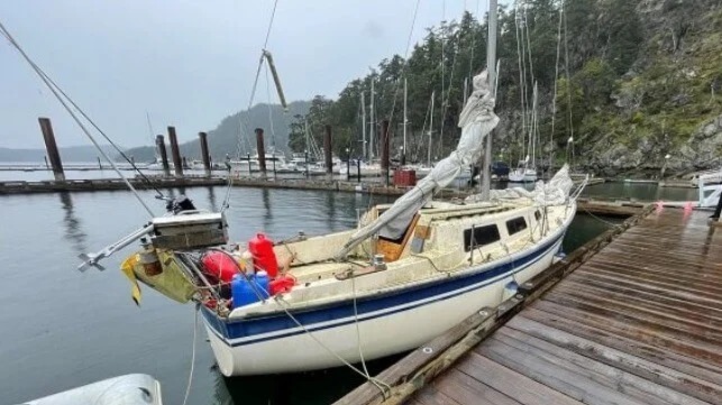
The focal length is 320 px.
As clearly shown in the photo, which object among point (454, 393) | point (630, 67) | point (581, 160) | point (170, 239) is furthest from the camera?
point (630, 67)

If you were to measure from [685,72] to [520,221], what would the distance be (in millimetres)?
58041

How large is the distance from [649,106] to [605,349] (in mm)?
57666

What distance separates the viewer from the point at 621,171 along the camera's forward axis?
42938 millimetres

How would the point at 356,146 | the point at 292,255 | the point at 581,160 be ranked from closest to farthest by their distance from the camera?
the point at 292,255 < the point at 581,160 < the point at 356,146

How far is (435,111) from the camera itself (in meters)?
67.9

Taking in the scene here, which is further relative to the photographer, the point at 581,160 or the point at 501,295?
the point at 581,160

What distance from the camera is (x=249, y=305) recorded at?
4.46 metres

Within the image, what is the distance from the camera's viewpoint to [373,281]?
521cm

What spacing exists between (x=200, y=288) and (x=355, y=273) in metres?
2.34

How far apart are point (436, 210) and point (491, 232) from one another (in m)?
1.35

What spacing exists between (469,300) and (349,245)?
257cm

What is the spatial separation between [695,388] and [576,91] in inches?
2340

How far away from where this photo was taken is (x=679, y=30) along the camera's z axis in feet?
178

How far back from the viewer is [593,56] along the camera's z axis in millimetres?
61469

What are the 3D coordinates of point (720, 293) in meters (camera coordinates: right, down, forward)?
(6.26, 1.58, 5.64)

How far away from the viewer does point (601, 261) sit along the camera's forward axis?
7.63 metres

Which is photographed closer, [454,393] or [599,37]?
[454,393]

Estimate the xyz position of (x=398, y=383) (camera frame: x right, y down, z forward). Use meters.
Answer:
(0.38, 1.88, 3.36)

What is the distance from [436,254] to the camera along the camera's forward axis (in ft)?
20.1

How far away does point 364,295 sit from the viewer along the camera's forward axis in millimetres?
4930

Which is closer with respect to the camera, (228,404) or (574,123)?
(228,404)

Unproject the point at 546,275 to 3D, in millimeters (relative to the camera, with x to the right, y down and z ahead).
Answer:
(3619, 1426, 6324)
